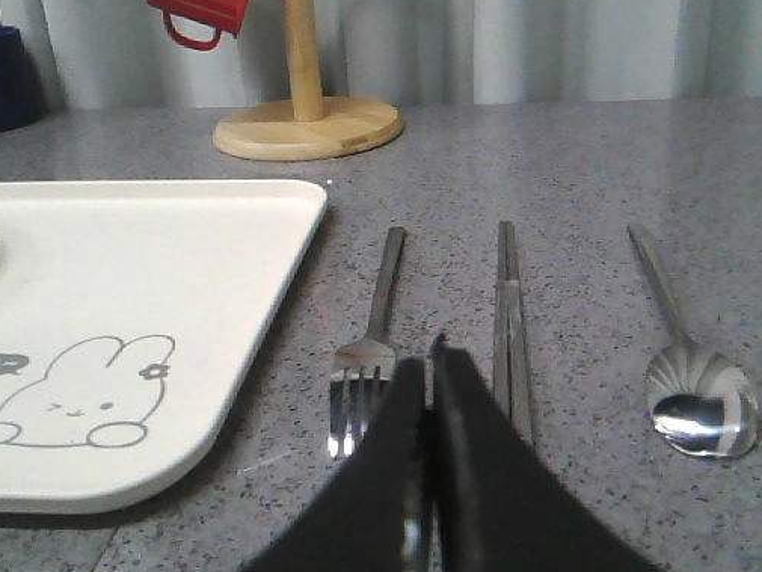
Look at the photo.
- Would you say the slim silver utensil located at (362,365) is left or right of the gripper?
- left
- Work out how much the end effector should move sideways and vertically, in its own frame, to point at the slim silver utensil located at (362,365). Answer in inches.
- left: 1.0 in / down: 3.2 in
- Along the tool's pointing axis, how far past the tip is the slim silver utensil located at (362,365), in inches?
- 5.4 in
